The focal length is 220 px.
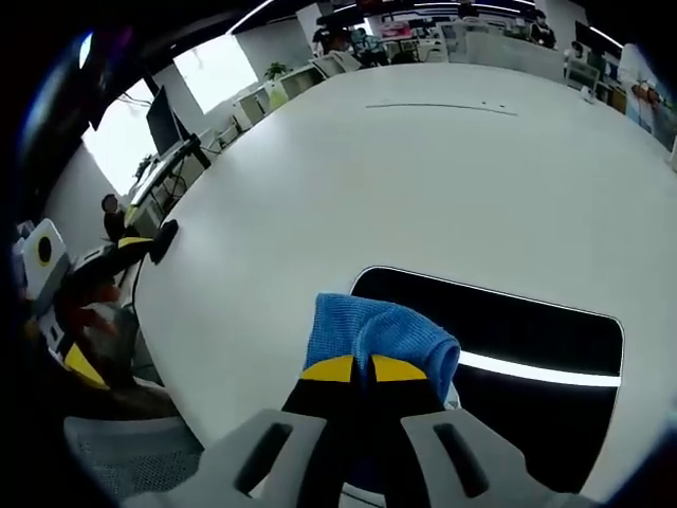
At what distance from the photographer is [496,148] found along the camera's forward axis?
0.212m

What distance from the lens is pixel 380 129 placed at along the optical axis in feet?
1.011

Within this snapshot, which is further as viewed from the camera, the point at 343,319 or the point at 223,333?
the point at 223,333

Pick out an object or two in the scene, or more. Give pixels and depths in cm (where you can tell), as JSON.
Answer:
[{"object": "mirror", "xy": [508, 366]}, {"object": "cleaning cloth", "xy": [381, 334], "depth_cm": 11.0}]

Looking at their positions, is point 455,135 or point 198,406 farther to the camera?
point 455,135

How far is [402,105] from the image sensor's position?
1.165 ft

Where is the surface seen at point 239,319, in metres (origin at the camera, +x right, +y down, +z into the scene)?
(-0.105, 0.058, 0.187)

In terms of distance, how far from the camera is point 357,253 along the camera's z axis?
0.187 meters

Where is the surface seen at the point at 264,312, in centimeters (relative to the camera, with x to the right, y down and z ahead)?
(-7.5, 4.8, 18.2)

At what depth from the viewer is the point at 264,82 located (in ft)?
10.281

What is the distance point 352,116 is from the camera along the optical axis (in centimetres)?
37.5

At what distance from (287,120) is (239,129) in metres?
4.415

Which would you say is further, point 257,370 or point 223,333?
point 223,333

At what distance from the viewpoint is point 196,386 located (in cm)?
15.7

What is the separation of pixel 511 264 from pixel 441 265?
5.7cm

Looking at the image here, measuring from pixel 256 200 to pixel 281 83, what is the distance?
3823 mm

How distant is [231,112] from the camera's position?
332.4cm

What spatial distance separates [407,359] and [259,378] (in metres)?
0.120
